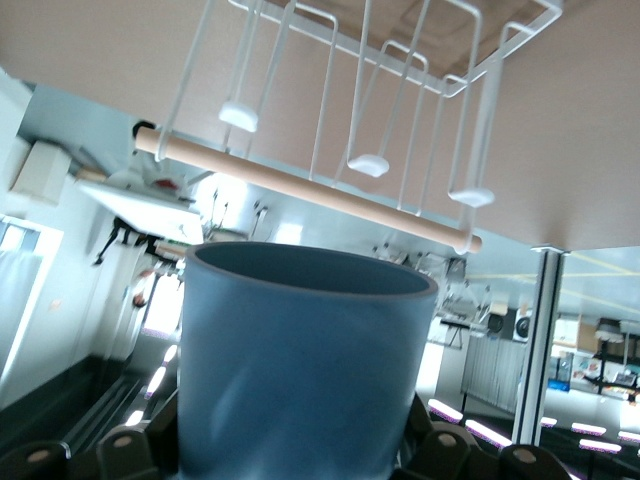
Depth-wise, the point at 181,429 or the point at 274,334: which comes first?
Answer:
point at 274,334
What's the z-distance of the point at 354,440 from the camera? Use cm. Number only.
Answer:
9.8
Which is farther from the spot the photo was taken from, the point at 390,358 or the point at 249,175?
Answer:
point at 249,175
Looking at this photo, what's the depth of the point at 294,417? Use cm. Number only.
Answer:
9.3
